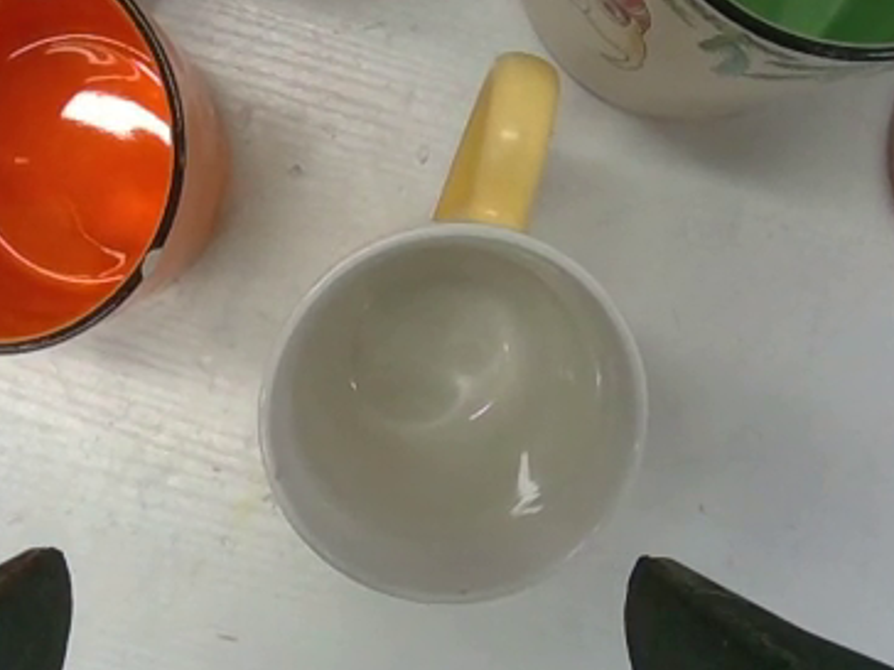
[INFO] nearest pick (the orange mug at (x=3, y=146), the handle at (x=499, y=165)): the handle
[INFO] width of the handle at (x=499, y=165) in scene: 1.8 cm
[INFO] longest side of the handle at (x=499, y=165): 3.4 cm
